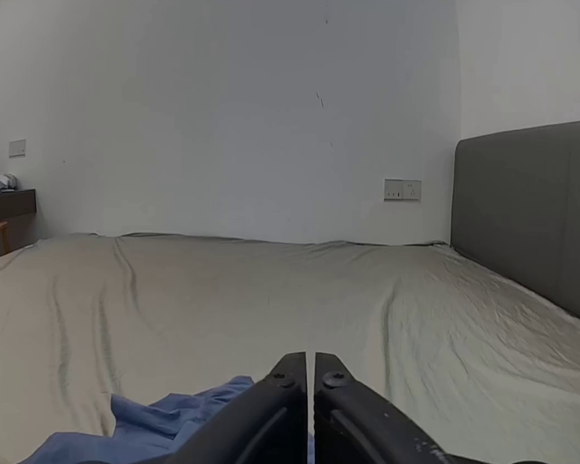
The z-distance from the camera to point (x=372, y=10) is 122 cm.
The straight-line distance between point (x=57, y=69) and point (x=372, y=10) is 174 cm.
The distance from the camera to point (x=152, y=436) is 32 cm.
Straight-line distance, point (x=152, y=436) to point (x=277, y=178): 119 cm.
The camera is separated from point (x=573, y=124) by 55 cm.
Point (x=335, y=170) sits 137 cm from the camera.
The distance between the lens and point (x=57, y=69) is 133 cm.
